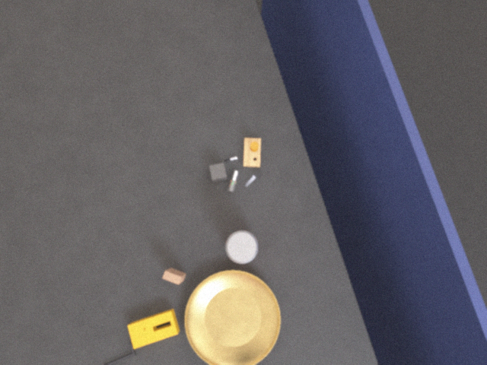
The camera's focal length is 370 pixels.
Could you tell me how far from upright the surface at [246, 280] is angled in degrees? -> 62
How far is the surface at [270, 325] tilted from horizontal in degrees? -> 27
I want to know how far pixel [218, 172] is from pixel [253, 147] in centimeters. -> 9.9
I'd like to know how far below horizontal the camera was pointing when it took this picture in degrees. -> 82
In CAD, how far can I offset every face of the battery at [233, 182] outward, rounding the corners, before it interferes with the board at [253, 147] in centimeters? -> 1.9
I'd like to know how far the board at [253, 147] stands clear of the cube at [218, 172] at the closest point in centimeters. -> 4.5
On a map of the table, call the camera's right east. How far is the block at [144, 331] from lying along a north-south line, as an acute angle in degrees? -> 70
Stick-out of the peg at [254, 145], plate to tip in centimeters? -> 2.6
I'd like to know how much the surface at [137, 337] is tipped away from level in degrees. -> 0
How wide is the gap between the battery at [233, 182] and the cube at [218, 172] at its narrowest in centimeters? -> 0.9
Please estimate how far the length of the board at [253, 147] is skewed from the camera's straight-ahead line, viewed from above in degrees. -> 0
